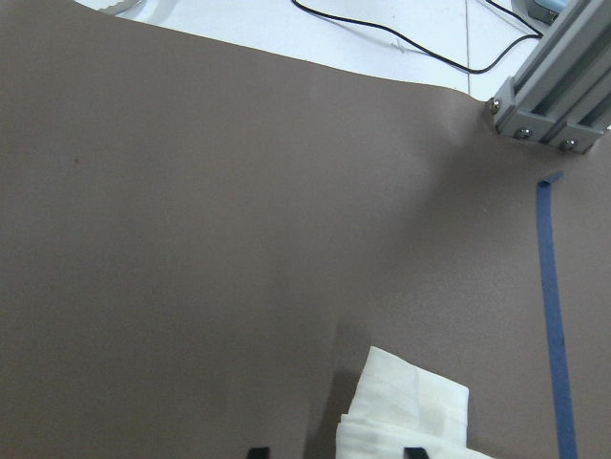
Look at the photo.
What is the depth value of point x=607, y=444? 8.6 inches.
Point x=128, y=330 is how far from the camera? Looks like 8.2 inches.
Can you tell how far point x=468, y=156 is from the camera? It's roughly 11.4 inches from the lens.
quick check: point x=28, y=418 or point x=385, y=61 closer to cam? point x=28, y=418
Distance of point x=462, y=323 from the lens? Close to 9.3 inches.
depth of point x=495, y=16 Point x=495, y=16 sits about 21.2 inches away.
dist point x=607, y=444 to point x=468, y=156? Around 6.9 inches, point to point.
